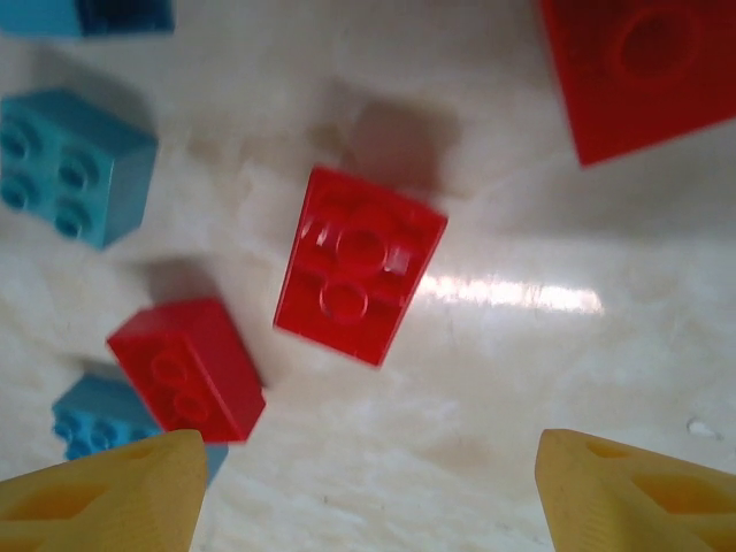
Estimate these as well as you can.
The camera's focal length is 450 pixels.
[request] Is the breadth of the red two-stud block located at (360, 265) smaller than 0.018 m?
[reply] No
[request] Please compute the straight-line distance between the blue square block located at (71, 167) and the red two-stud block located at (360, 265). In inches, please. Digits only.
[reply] 3.1
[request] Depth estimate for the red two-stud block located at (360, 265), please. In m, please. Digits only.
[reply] 0.109
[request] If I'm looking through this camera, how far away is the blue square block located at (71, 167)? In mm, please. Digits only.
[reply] 116
